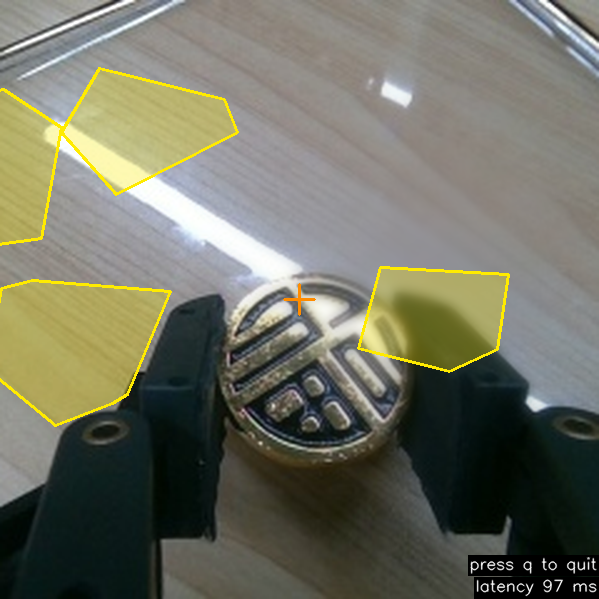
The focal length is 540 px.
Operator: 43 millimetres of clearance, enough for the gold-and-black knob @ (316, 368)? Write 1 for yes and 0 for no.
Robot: 1
